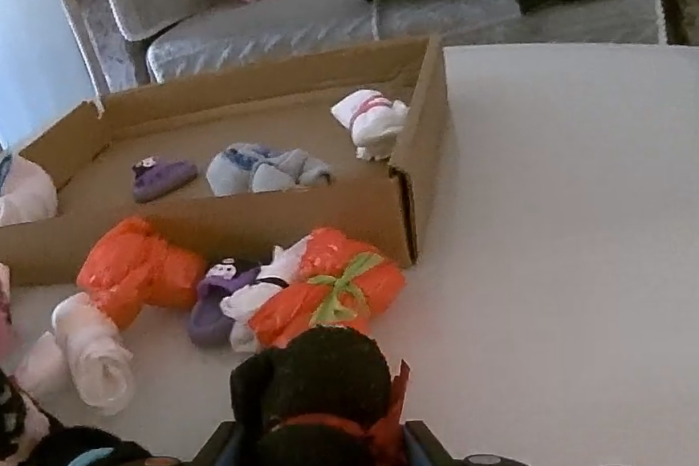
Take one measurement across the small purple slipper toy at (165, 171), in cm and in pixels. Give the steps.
Real size ≈ 4.3 cm
Edge pixels: (132, 186), (191, 161)
Apparent size = √((191 - 132)² + (186 - 161)²) = 64 px
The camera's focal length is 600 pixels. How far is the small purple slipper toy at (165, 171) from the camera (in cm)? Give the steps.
Depth = focal length × real size / apparent size = 600 × 4.3 / 64 = 40.3 cm
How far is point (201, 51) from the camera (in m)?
1.32
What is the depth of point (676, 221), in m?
0.25
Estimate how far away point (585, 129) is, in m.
0.34
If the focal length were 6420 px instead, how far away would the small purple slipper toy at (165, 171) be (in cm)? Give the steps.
Depth = focal length × real size / apparent size = 6420 × 4.3 / 64 = 431.3 cm
